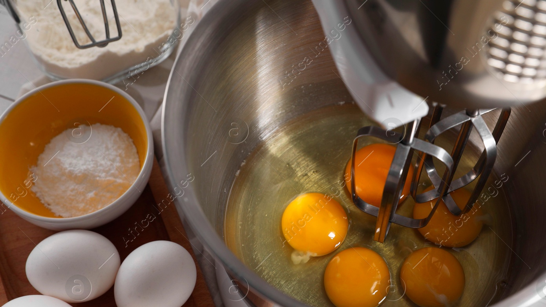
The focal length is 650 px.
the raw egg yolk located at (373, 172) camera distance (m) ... 0.41
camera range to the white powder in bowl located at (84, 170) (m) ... 0.40
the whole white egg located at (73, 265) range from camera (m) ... 0.36
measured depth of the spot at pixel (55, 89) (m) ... 0.40
